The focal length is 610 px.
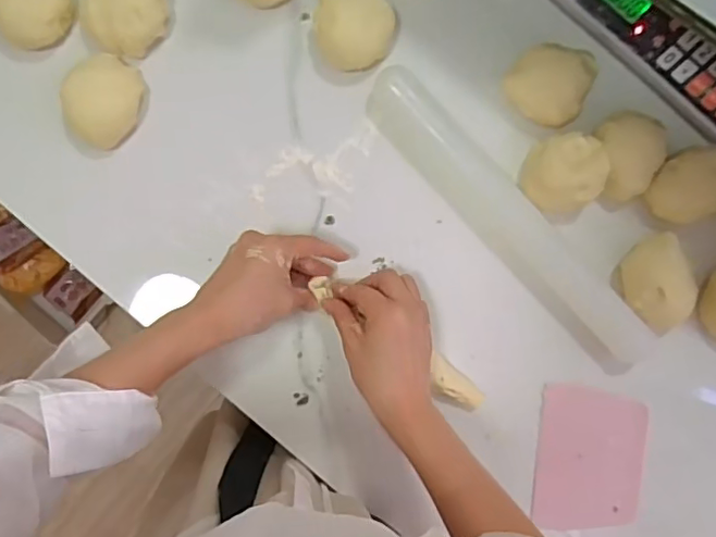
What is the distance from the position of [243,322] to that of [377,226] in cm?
16.7

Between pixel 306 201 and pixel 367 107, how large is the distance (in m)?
0.096

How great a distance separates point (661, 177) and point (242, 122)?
35.3cm

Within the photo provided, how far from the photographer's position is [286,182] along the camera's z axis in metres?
0.541

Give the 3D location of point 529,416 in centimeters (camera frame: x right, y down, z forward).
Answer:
(15.0, 13.2, 54.9)

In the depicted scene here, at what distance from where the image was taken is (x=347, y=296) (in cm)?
49.9

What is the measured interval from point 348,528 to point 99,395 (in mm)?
174

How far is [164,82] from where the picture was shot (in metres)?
0.531

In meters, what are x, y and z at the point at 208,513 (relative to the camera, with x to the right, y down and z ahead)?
(-0.111, 0.182, 0.433)

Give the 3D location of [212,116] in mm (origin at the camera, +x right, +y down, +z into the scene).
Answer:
(-128, -131, 536)

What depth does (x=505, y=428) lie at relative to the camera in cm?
54.6

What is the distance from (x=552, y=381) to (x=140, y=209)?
39.3 centimetres

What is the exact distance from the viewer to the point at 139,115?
52.8 centimetres

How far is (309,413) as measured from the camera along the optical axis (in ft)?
1.769

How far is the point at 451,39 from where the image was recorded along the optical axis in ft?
1.816

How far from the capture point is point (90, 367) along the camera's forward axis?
1.341 feet

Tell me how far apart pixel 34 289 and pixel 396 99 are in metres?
1.065

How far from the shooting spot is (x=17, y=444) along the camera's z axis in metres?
0.334
